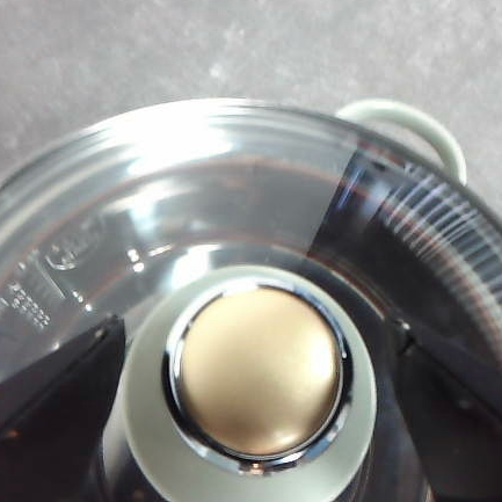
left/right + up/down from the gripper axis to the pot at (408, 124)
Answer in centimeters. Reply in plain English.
To center the pot at (408, 124) on the tool axis, the gripper moves 7.5 cm to the right and 2.8 cm up.

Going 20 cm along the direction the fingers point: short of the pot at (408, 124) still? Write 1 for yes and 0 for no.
0

